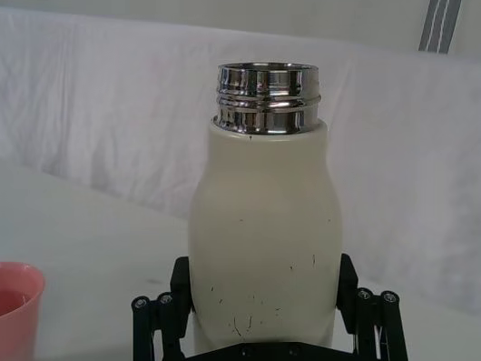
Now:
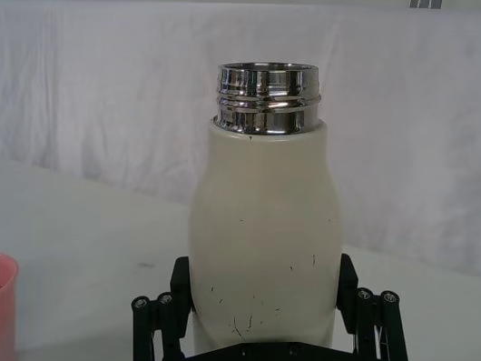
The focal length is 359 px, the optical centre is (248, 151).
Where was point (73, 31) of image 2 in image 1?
[95, 46]
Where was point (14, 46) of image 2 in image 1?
[35, 56]
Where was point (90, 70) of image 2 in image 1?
[107, 84]
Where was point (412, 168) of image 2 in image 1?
[414, 203]
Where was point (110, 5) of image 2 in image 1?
[132, 24]
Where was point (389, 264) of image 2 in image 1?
hidden
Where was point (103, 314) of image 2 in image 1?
[113, 329]
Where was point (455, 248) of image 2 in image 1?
[452, 284]
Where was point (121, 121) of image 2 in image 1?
[133, 136]
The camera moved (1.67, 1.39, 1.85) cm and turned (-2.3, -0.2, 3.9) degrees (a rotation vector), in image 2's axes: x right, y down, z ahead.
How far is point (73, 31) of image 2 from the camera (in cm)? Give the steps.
Match in image 1: (95, 46)
Lens distortion: small
With the camera's turn undone = (95, 46) rotated by (2.3, 0.2, -3.9) degrees = (87, 41)
Parallax in x = 87 - 73 = 14 px
Pixels from centre = 87 - 248 = -161 px
Depth = (focal length * move right - pixels from centre * move ahead) / parallax = (359 * 1.67 - (-161) * 1.85) / 14 = (599.53 - (-297.85)) / 14 = 897.38 / 14 = 64.1 cm
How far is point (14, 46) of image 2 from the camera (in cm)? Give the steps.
Match in image 1: (35, 56)
Lens distortion: small
With the camera's turn undone = (35, 56) rotated by (2.3, 0.2, -3.9) degrees = (28, 56)
Parallax in x = 28 - 14 = 14 px
Pixels from centre = 28 - 248 = -220 px
Depth = (focal length * move right - pixels from centre * move ahead) / parallax = (359 * 1.67 - (-220) * 1.85) / 14 = (599.53 - (-407)) / 14 = 1006.53 / 14 = 71.9 cm
